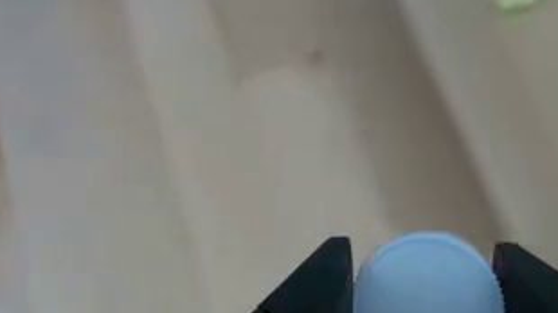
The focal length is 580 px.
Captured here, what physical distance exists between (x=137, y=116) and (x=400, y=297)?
25.8cm

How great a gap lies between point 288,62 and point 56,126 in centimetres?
13.7

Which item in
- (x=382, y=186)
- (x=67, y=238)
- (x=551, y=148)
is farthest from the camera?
(x=67, y=238)

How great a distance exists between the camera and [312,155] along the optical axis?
29.0 centimetres

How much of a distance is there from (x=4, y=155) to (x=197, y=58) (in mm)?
123

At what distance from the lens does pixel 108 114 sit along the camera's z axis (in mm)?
339

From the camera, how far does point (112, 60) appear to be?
13.70 inches

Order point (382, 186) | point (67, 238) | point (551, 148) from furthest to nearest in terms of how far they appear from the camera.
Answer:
point (67, 238) > point (382, 186) > point (551, 148)

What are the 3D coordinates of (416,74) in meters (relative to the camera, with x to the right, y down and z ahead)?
(0.068, -0.040, 0.282)

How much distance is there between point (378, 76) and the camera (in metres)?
0.289

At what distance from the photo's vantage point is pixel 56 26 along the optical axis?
0.369m

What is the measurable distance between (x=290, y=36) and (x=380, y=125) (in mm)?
71

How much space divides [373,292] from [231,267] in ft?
0.650

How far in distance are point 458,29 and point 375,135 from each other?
7.0 centimetres

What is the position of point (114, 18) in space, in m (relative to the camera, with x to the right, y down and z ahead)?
(-0.092, -0.079, 0.356)

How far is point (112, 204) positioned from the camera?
323 mm

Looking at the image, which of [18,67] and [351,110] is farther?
[18,67]

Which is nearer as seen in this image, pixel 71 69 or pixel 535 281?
pixel 535 281

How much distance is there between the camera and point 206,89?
321 millimetres

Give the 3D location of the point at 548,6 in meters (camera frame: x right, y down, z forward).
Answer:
(0.108, -0.061, 0.221)

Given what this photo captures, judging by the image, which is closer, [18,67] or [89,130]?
[89,130]

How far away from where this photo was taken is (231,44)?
324 mm

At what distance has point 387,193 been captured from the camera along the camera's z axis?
271 millimetres
